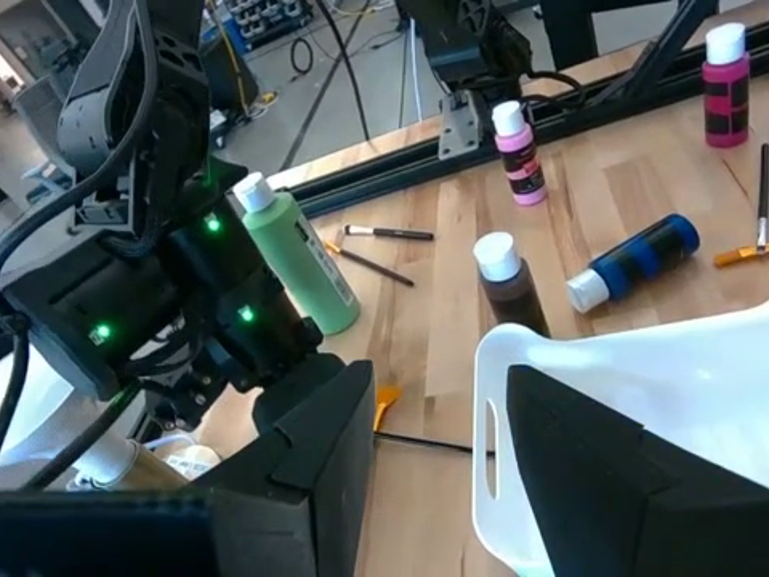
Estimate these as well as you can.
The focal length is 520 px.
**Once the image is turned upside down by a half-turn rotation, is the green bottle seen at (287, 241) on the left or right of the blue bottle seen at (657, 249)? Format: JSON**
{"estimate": "right"}

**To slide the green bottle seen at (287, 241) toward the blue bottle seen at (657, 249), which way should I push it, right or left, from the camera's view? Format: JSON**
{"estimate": "right"}

